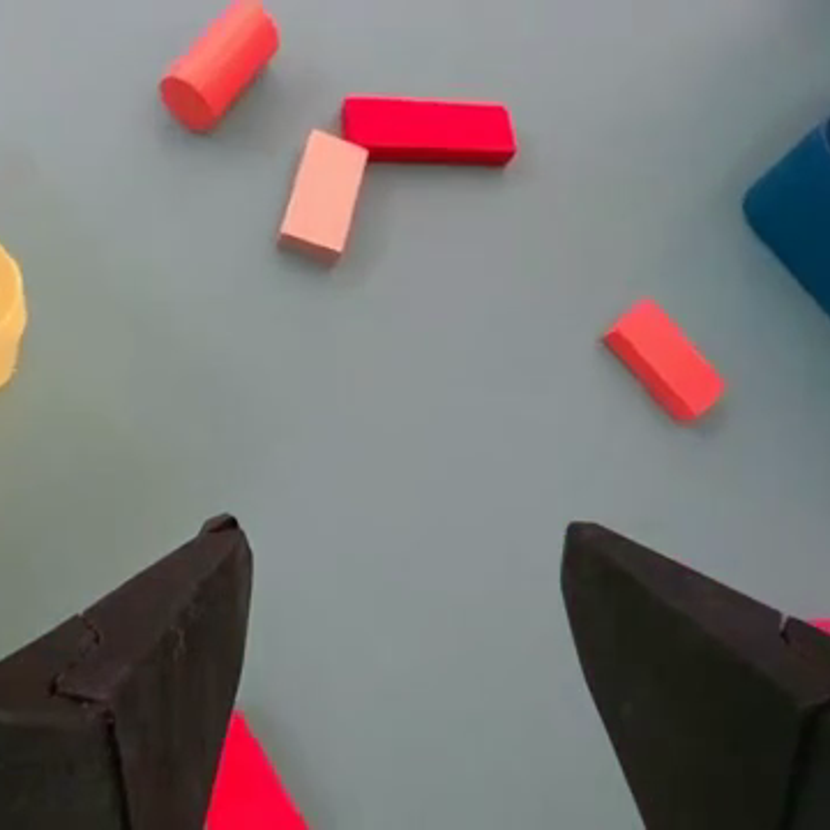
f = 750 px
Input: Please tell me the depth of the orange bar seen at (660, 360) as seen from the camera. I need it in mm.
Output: around 374 mm
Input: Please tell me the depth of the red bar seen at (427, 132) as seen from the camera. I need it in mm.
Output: around 374 mm
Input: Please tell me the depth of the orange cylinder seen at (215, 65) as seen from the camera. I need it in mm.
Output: around 340 mm
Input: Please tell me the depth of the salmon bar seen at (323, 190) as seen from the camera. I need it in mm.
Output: around 349 mm
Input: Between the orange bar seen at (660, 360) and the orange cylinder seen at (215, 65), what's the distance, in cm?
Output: around 25.7 cm
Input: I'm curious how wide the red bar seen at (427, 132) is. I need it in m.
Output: around 0.033 m
